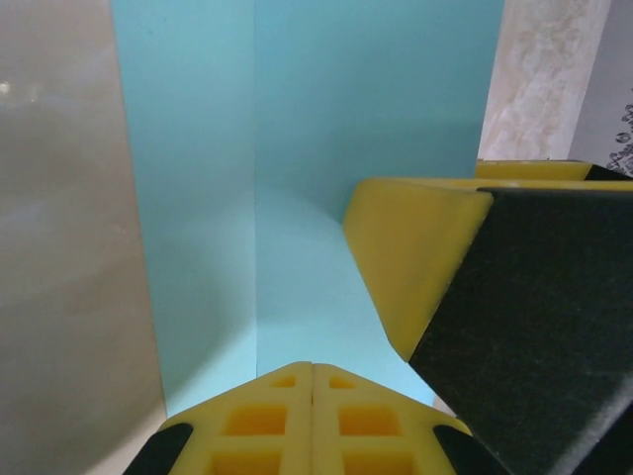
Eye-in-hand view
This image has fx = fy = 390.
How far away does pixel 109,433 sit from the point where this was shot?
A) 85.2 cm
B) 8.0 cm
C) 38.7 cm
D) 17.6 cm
B)
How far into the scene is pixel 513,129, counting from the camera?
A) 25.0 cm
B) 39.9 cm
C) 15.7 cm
A)
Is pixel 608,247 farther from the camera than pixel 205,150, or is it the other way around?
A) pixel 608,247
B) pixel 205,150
B)
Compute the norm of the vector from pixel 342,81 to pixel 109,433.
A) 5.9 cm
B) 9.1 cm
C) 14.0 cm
B)
